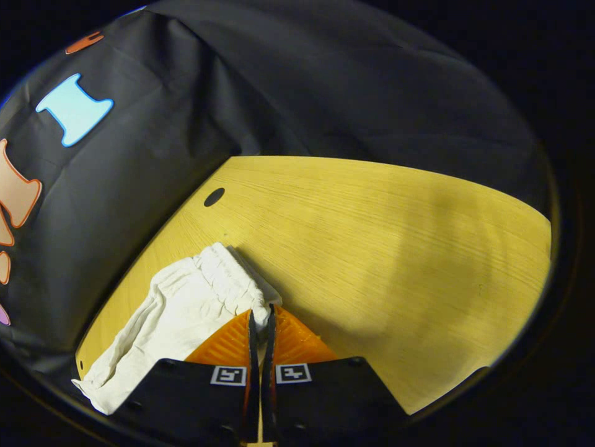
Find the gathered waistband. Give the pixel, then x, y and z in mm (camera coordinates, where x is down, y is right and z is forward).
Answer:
(228,273), at (53, -63, 174)

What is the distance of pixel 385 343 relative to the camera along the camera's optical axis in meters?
0.106

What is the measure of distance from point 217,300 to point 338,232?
5.51 inches

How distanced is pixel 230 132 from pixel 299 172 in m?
0.399

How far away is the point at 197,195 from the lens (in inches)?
18.10

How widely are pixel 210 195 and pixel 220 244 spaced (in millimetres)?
249

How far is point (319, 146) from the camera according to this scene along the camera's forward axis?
27.28 inches

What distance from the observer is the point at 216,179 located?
47.0cm

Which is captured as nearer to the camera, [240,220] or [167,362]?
[167,362]

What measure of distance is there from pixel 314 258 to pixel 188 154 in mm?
479

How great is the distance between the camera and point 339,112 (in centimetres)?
54.4

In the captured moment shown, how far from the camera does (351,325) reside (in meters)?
0.128

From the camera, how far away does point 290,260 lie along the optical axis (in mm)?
196

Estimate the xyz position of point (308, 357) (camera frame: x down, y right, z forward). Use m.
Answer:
(0.072, 0.009, 0.076)

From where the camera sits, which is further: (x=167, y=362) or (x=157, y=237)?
(x=157, y=237)

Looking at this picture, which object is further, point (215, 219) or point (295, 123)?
point (295, 123)

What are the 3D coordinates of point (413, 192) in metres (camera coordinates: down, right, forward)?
(-0.036, 0.121, 0.180)

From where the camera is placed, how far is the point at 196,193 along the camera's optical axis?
0.478 metres
